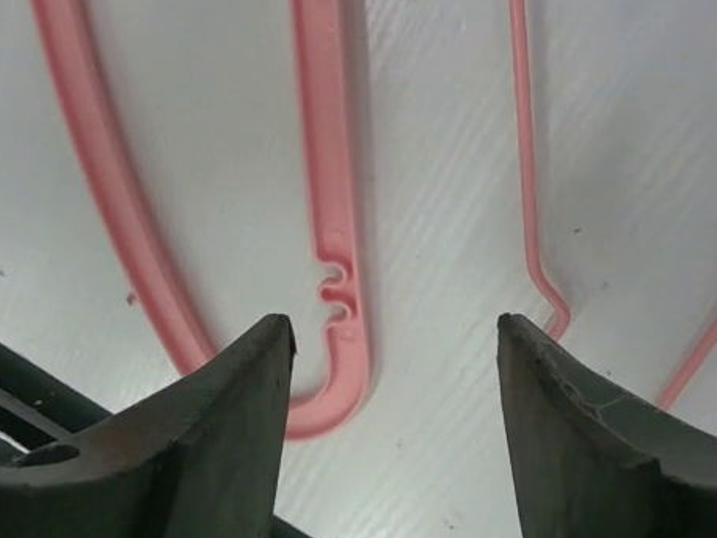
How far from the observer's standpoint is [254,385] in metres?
0.114

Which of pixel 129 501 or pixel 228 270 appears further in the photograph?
pixel 228 270

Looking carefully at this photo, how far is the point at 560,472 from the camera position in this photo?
92mm

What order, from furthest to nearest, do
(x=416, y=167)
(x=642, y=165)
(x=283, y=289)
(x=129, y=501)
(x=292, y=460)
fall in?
(x=292, y=460), (x=283, y=289), (x=416, y=167), (x=642, y=165), (x=129, y=501)

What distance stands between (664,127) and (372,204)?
0.312 feet

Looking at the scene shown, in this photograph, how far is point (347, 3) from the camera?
0.685 ft

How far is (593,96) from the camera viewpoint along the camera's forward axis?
0.199m

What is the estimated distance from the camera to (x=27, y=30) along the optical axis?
24.6cm

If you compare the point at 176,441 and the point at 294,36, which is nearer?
the point at 176,441

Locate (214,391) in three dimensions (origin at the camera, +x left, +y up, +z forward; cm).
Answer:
(2.1, -1.8, 10.0)

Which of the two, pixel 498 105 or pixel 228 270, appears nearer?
pixel 498 105

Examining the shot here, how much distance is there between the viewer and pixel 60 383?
0.305 m

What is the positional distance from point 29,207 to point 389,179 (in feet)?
0.484

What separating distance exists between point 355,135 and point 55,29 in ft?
0.374

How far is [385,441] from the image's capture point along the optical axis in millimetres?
263

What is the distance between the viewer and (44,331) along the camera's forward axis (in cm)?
29.3

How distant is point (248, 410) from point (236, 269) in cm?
14.8

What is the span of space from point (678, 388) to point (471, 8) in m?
0.141

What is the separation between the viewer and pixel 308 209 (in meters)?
0.238

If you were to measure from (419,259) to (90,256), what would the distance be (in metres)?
0.132

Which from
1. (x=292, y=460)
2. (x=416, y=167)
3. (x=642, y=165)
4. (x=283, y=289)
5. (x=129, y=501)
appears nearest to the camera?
(x=129, y=501)

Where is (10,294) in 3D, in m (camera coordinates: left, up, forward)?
(0.145, -0.010, 0.292)

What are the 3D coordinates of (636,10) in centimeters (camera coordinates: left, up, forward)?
(-8.0, 7.4, 18.8)
